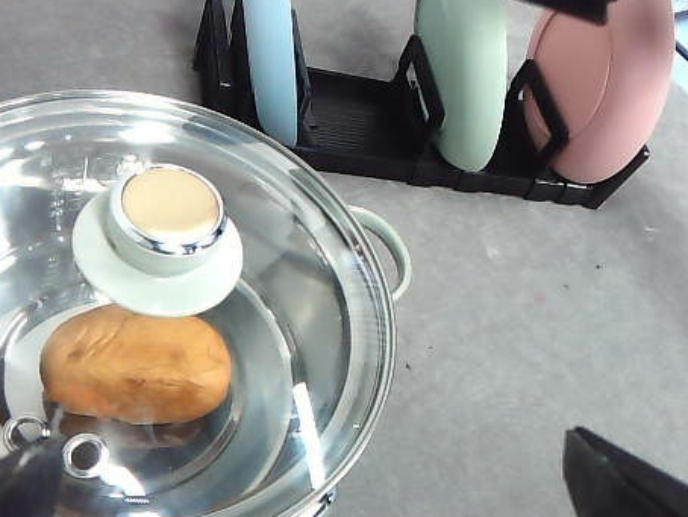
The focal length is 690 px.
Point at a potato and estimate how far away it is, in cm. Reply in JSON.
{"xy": [129, 367], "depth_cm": 33.7}
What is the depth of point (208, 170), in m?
0.40
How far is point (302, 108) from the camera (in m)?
0.53
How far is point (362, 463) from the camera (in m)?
0.46
